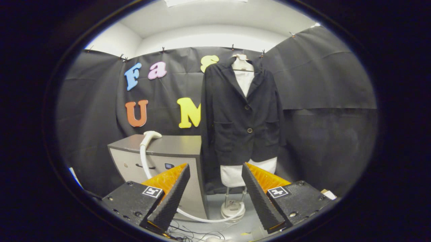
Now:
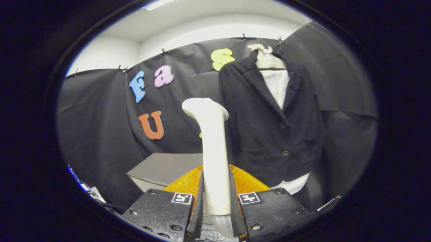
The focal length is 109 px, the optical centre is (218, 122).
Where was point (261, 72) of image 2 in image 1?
[234, 71]
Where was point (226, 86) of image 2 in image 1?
[207, 78]
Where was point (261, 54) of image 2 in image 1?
[238, 60]
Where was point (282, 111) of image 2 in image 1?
[246, 97]
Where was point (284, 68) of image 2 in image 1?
[252, 70]
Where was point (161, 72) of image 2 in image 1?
[156, 66]
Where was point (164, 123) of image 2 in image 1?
[148, 112]
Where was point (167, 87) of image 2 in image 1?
[158, 81]
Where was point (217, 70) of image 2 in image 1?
[203, 72]
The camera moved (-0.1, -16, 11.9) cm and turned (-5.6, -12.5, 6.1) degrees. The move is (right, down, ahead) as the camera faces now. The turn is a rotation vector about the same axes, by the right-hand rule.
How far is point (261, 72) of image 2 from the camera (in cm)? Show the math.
Same point in image 1: (234, 71)
Lens distortion: too large to triangulate
Estimated depth ~ 33.2 cm
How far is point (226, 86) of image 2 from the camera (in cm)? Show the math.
Same point in image 1: (207, 78)
Lens distortion: too large to triangulate
Estimated depth ~ 37.8 cm
